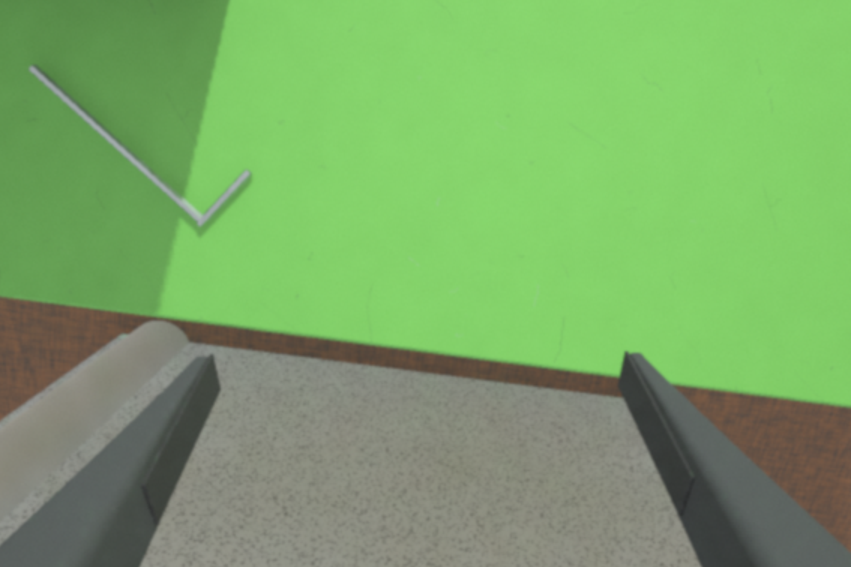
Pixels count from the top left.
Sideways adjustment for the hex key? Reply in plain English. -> Compared with the fingertips, the hex key sits off to the side by 107 mm left.
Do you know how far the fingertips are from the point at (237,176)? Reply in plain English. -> The straight-line distance between the gripper tips and the point at (237,176) is 142 mm.
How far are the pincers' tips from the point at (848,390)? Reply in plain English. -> Measured at the fingertips, my distance to the point at (848,390) is 233 mm.
